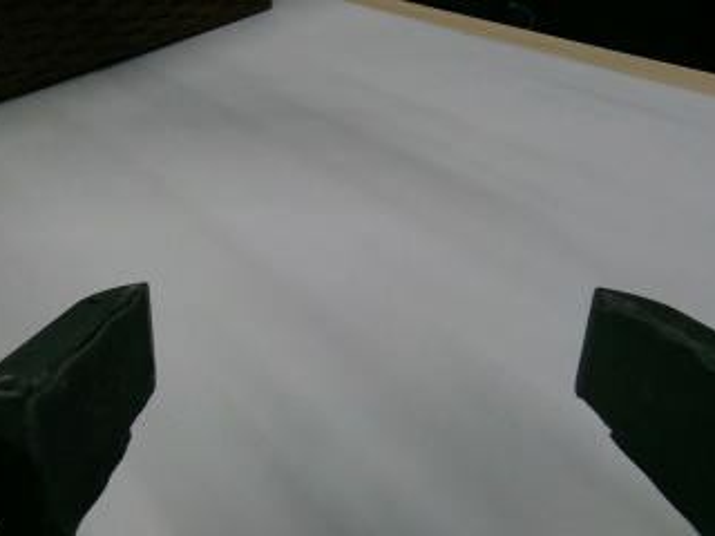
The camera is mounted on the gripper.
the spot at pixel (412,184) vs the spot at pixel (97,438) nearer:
spot at pixel (97,438)
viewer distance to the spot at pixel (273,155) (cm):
30.2
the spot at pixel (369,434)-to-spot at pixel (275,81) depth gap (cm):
20.3
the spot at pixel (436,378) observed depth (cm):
19.0
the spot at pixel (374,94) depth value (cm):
35.7
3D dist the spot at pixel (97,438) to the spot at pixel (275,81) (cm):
35.4
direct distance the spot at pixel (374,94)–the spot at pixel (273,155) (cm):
10.1
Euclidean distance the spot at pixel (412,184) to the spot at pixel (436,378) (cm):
12.7
